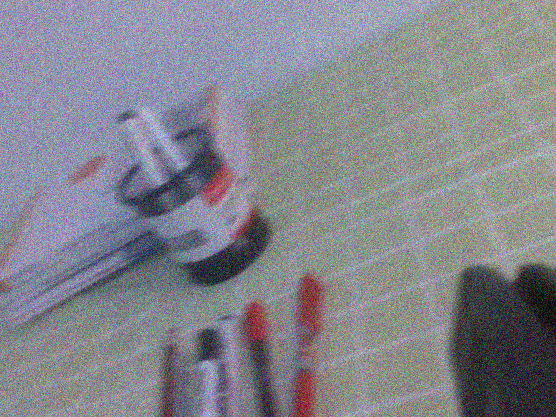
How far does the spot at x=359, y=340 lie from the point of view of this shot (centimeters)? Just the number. 38.7
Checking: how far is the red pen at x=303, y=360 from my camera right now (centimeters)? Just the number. 38.3
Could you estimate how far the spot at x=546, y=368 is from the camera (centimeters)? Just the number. 8.4
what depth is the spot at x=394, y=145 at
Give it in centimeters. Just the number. 54.1
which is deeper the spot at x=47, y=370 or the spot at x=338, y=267 spot at x=47, y=370
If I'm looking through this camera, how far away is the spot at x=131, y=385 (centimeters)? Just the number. 47.6
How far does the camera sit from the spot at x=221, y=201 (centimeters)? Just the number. 49.4
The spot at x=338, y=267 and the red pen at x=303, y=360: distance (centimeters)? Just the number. 8.9
